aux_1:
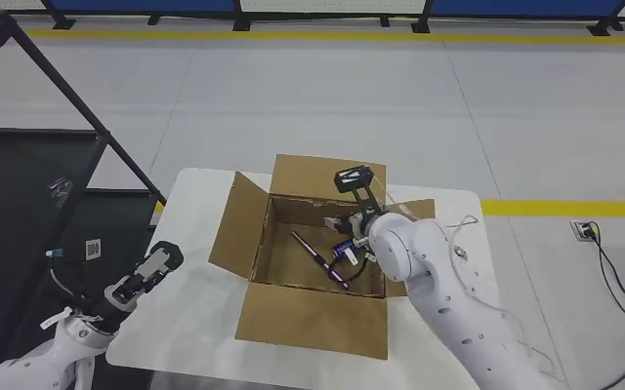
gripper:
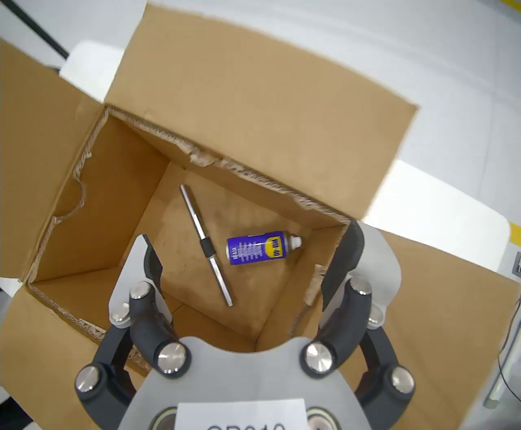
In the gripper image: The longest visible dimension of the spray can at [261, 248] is 3.8 inches.
